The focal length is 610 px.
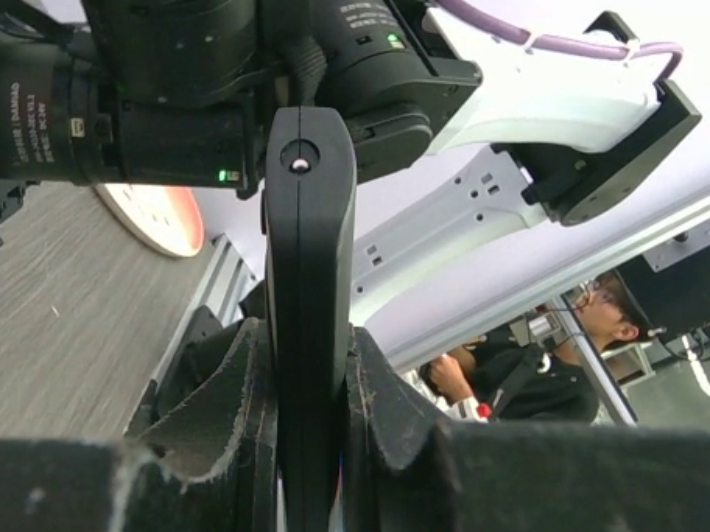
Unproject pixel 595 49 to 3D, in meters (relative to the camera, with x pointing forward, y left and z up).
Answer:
(0.352, -0.137, 0.124)

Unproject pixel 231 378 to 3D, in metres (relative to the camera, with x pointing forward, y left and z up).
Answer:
(0.101, 0.021, -0.019)

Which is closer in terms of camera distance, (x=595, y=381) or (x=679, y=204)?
(x=679, y=204)

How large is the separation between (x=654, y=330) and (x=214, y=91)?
94.0cm

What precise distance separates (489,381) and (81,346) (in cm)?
124.3

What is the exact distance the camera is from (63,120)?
22.0 centimetres

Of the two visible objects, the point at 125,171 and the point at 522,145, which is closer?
the point at 125,171

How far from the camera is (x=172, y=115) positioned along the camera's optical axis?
22.5cm

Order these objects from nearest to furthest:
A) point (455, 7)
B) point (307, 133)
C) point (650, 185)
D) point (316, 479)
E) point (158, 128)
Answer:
1. point (307, 133)
2. point (316, 479)
3. point (158, 128)
4. point (455, 7)
5. point (650, 185)

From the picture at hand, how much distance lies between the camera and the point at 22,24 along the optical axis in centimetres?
22.8

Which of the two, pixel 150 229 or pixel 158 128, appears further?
pixel 150 229

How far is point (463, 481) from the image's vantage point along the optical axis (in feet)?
0.122

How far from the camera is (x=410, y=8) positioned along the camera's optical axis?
0.917ft

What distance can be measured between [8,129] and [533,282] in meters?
0.753

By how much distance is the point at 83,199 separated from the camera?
54.1cm

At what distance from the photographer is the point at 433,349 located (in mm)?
883

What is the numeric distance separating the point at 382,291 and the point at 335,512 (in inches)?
14.70

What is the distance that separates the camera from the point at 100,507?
0.031 meters

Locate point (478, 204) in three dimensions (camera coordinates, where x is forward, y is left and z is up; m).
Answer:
(0.465, -0.093, 0.046)

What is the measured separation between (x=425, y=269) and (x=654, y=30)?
1.670 ft

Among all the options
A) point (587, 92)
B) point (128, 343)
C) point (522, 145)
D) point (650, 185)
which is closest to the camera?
point (587, 92)

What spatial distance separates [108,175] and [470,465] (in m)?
0.231

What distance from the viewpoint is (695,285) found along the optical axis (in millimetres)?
959
